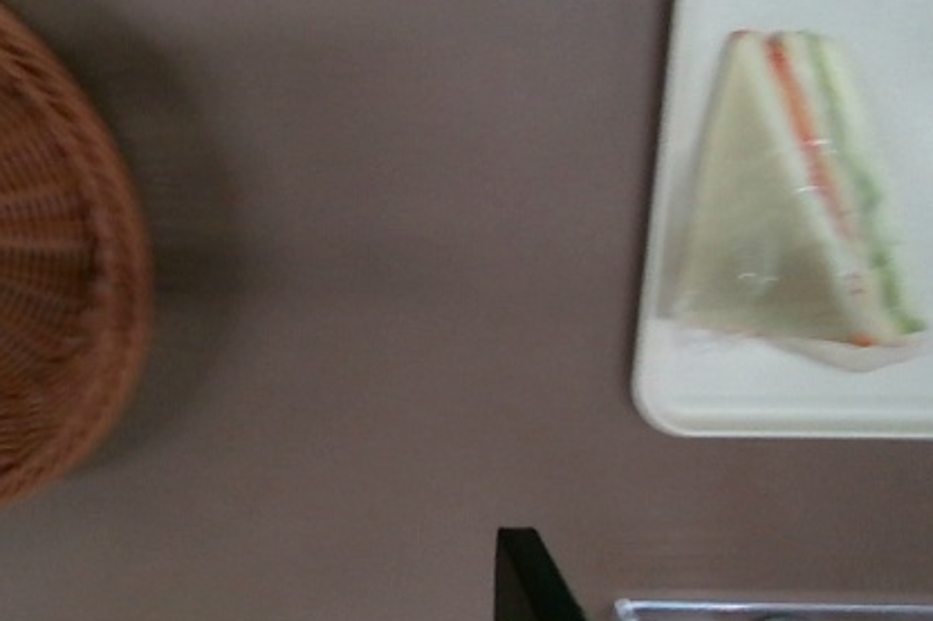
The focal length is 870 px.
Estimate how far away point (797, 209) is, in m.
0.421
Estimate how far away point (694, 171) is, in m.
0.422
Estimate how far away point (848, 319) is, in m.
0.416
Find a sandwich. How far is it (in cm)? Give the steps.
Position in the image: (792, 245)
Endpoints: (797, 338), (834, 42)
Apparent span = √((834 − 797)² + (338 − 42)²) = 298 px
Physical span ≈ 14.4 cm
Distance = focal length × physical span / apparent span = 870 × 14.4 / 298 = 42.0 cm
